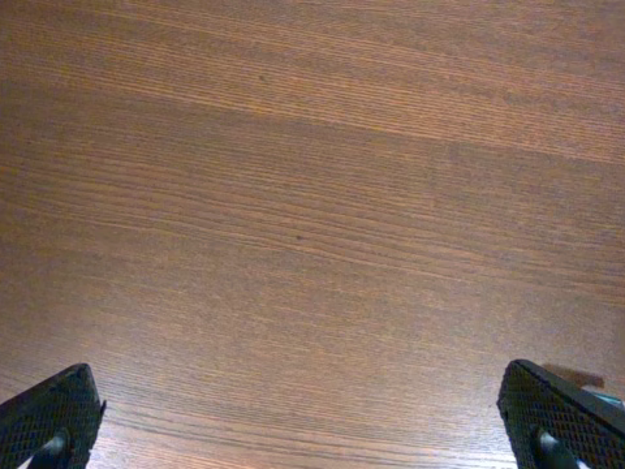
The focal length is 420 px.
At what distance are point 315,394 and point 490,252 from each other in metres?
0.173

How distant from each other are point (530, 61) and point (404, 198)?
5.41 inches

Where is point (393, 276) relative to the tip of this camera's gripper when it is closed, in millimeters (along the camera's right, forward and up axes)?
(65, 230, 2)

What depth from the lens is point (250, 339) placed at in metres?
0.330

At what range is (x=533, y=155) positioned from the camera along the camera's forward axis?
318mm

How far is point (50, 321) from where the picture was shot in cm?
33.6

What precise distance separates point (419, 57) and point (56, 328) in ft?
1.168

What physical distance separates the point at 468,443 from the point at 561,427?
292 mm

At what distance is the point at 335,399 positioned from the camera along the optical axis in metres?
0.330

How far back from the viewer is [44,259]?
1.096 ft

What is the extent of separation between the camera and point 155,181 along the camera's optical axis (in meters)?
0.329

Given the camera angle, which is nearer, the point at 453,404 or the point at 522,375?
the point at 522,375

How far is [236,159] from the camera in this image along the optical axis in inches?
12.83

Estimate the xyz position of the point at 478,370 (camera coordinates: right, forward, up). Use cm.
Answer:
(12.7, 32.5, -10.4)

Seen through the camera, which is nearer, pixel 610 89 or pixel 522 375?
pixel 522 375

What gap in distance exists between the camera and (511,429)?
9.3 centimetres

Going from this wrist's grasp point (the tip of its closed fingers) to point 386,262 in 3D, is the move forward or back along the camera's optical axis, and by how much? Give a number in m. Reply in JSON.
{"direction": "forward", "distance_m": 0.229}

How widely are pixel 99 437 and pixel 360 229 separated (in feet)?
0.883

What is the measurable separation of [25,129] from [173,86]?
0.126 metres

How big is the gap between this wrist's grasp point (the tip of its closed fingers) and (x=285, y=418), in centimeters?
26.2

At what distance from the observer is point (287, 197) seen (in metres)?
0.325

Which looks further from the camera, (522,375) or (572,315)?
(572,315)

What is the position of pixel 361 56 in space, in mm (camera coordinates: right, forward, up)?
(37, 320, 134)

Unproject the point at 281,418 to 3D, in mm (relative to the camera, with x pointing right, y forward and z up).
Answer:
(-24, 332, -145)

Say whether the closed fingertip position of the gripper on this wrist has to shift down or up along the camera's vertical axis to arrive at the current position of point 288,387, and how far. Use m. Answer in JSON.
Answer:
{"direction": "down", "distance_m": 0.086}
